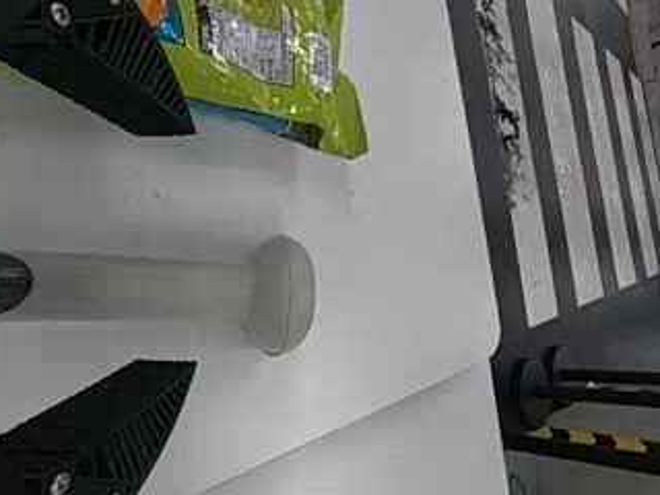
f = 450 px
Q1. What's the range from the camera to pixel (549, 60)?
A1. approximately 2.99 m

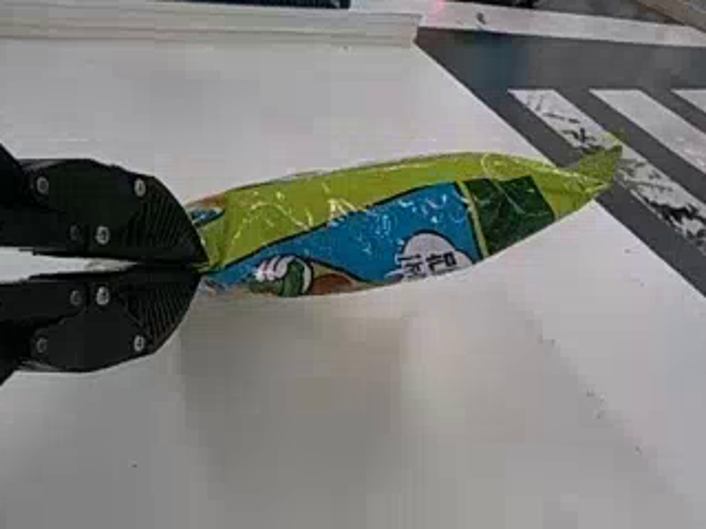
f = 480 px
Q2. What's the range from the camera to pixel (336, 109)?
A2. approximately 0.55 m

